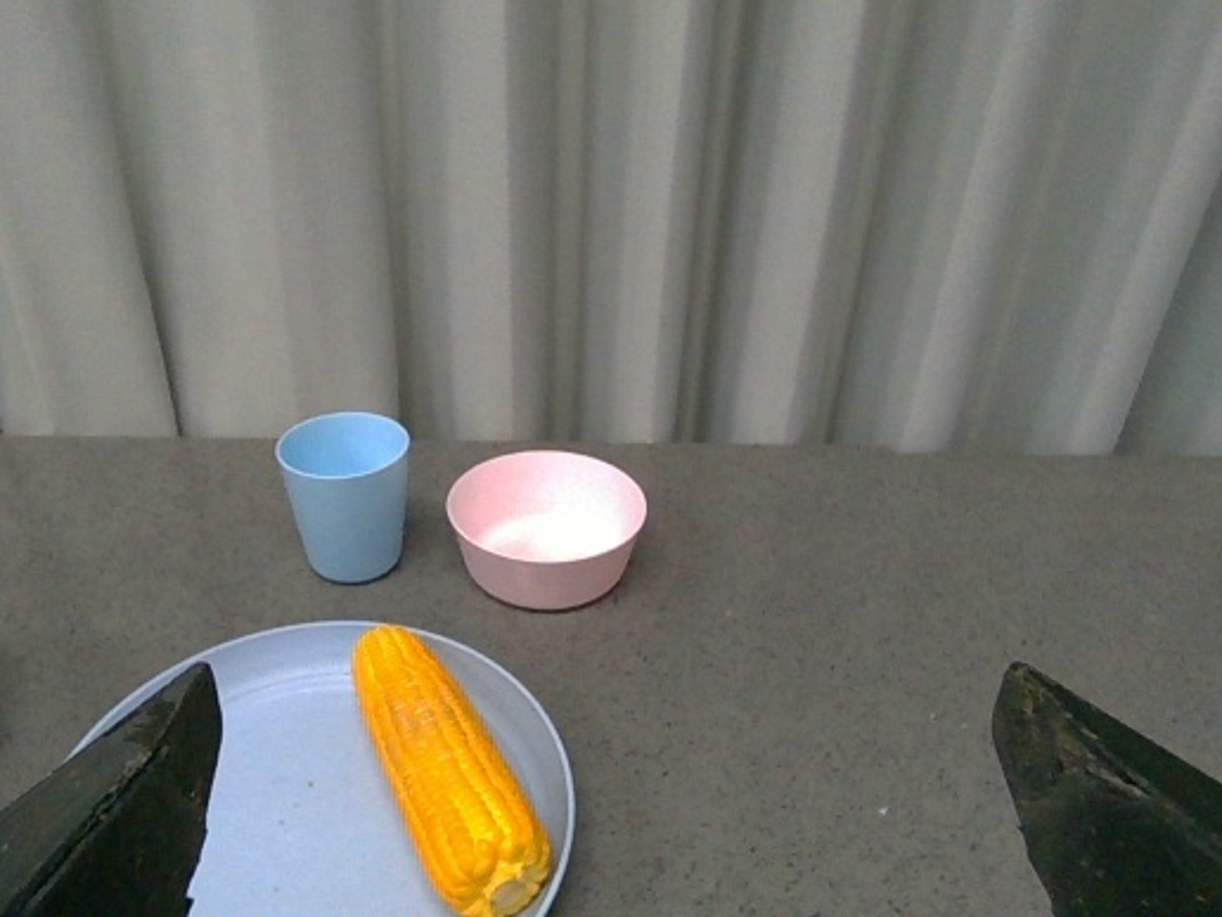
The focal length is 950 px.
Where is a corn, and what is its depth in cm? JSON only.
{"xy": [467, 809], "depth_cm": 36.5}
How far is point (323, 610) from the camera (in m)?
0.55
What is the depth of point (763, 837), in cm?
41.4
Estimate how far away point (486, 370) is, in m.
0.71
